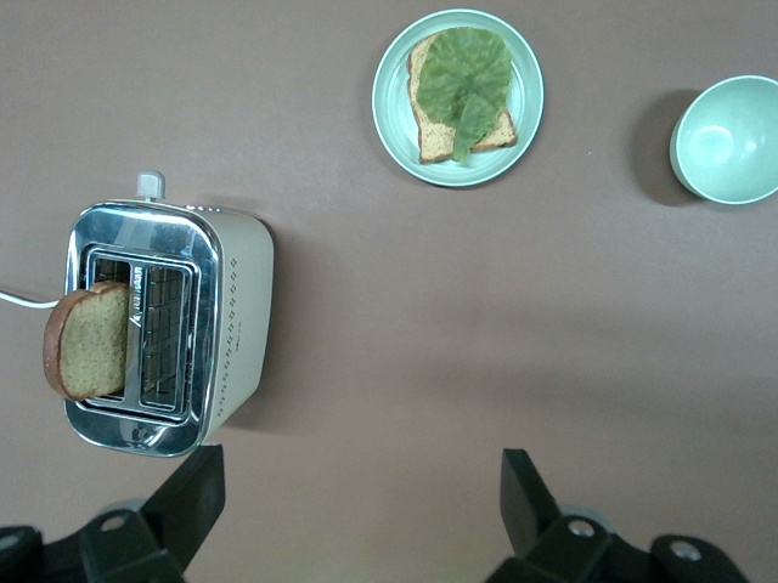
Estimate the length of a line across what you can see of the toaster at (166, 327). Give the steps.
Physical span ≈ 25.2 cm
Edges: (159, 456), (173, 205)
Span in the image = √((173 - 159)² + (456 - 205)²) = 251 px
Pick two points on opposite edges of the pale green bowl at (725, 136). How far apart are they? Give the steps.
Physical span ≈ 13.1 cm
Edges: (723, 80), (723, 202)
Span in the image = 202 - 80 = 122 px
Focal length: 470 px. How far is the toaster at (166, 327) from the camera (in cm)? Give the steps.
Depth = focal length · physical span / span in the image = 470 · 25.2 / 251 = 47.2 cm
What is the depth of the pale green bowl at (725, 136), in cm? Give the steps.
Depth = focal length · physical span / span in the image = 470 · 13.1 / 122 = 50.5 cm
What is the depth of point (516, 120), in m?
0.560
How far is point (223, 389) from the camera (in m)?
0.490
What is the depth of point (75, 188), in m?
0.616
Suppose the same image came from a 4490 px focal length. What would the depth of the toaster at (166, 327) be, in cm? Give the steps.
Depth = focal length · physical span / span in the image = 4490 · 25.2 / 251 = 450.8 cm
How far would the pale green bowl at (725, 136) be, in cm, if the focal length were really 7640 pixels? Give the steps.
Depth = focal length · physical span / span in the image = 7640 · 13.1 / 122 = 820.4 cm
